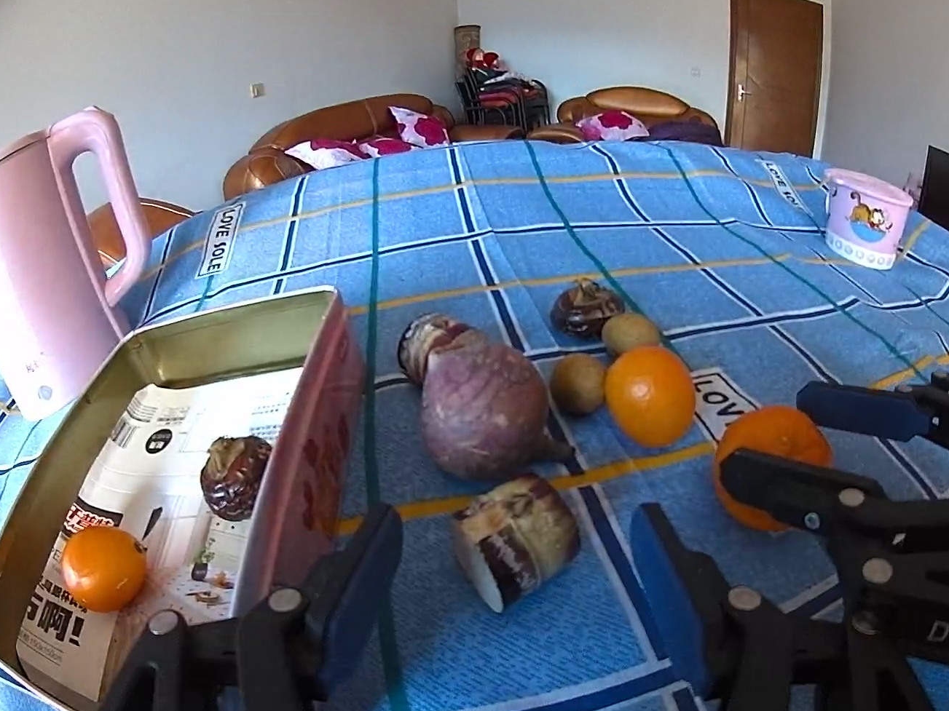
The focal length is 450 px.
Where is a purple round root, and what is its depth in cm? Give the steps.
Position in the image: (485, 410)
Edges: (421, 406), (547, 403)
Size in pixels = sqrt((547 - 421)^2 + (406 - 403)^2) = 126 px
Physical size: about 4.2 cm
Depth = focal length * physical size / size in pixels = 450 * 4.2 / 126 = 15.0 cm
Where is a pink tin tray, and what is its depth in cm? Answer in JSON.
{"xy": [309, 425], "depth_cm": 13.7}
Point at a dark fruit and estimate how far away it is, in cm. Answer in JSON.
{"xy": [234, 464], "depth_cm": 14.0}
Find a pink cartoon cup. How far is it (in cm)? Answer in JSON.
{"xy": [865, 216], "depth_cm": 30.3}
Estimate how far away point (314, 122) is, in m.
2.099
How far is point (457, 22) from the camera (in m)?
3.219
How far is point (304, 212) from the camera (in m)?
0.346
